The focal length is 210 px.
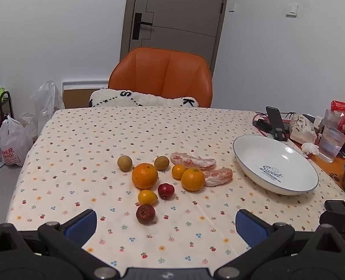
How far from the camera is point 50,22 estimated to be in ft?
4.327

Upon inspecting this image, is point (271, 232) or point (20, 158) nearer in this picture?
point (271, 232)

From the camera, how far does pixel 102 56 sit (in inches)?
64.29

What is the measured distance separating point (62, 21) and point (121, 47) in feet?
1.885

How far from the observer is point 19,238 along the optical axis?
64mm

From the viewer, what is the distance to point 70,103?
163.8cm

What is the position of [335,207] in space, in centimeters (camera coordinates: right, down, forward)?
(35.0, 13.2, 33.2)

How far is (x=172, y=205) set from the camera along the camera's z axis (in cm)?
31.0

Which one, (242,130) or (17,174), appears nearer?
(242,130)

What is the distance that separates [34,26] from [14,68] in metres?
0.402

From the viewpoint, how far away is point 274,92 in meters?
1.280

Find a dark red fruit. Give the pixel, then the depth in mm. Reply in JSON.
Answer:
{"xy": [145, 213], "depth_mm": 263}

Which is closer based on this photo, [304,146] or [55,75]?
[304,146]

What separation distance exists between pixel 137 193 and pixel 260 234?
0.247 m

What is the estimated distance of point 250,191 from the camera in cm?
36.4

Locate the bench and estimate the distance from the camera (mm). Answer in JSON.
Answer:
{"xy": [70, 147], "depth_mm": 401}

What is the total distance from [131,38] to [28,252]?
1.836 m

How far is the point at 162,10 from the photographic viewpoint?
5.162ft

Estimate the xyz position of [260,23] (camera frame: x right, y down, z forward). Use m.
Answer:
(0.656, -0.882, 1.308)
